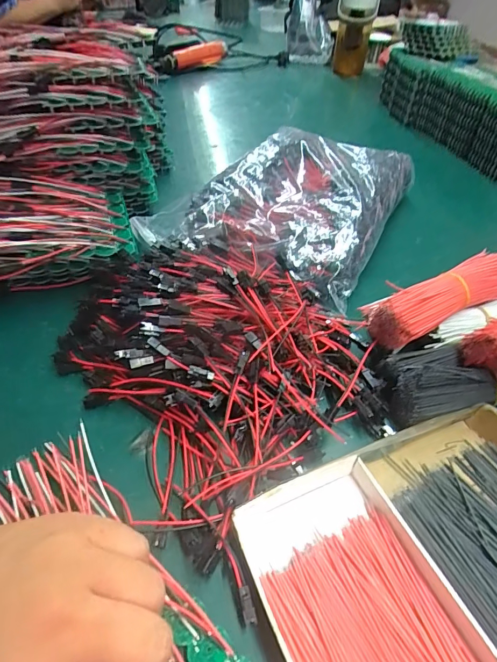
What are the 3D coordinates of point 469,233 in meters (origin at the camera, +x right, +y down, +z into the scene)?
(0.281, -0.124, 0.527)

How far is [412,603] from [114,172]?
461mm

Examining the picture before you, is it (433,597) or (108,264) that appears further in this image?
(108,264)

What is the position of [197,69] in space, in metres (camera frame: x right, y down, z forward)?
(-0.123, -0.633, 1.003)

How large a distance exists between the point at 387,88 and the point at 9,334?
0.793 metres

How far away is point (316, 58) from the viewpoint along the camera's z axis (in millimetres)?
1021

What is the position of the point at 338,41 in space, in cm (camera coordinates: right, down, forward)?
(21.0, -67.8, 97.1)

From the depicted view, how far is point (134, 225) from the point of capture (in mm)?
442

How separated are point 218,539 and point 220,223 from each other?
12.65 inches

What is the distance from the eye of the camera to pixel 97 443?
0.975 ft

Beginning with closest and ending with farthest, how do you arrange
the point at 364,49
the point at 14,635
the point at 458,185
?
the point at 14,635
the point at 458,185
the point at 364,49

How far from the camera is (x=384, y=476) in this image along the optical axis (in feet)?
0.902

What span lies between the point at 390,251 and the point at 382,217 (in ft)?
0.135

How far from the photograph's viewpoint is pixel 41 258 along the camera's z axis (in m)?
0.377

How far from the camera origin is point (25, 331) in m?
0.367

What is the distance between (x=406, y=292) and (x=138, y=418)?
0.758 ft

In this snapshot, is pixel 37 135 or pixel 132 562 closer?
pixel 132 562

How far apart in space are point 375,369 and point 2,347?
1.030 feet

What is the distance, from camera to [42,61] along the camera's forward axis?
0.407m

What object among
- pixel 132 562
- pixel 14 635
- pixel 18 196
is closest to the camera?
pixel 14 635

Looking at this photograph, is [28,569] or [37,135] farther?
[37,135]

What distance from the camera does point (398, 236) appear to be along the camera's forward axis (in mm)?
503

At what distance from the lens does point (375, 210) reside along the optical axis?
1.490ft
